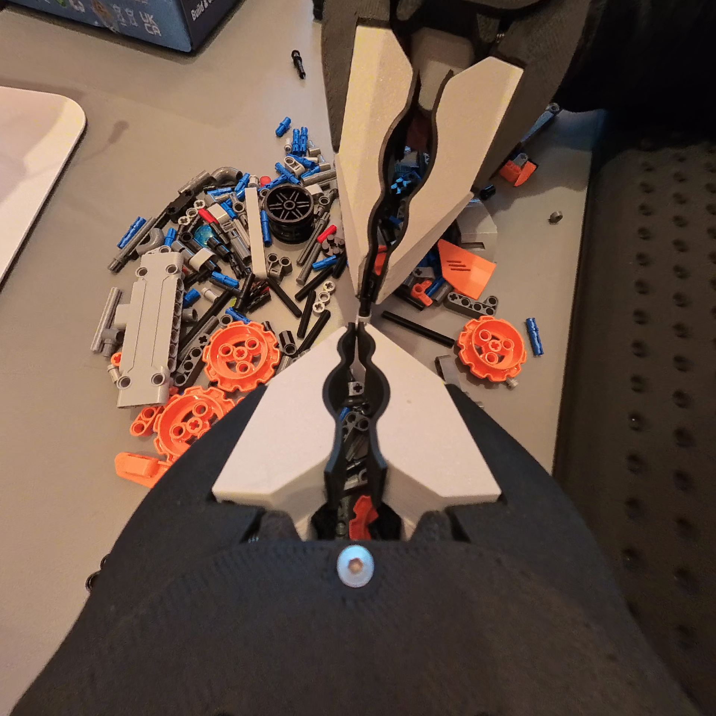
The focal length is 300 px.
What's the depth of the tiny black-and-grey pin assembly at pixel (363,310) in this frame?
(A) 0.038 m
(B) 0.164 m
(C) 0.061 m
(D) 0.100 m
(B) 0.164 m
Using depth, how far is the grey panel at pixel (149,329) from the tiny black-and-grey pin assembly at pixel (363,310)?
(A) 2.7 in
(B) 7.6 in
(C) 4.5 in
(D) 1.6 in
(C) 4.5 in
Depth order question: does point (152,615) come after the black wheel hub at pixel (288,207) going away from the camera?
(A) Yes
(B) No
(B) No
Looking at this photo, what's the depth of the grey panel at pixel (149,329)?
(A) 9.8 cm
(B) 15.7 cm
(B) 15.7 cm
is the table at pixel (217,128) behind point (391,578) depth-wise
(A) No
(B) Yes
(B) Yes
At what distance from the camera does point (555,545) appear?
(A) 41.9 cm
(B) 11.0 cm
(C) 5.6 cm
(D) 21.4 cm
(C) 5.6 cm
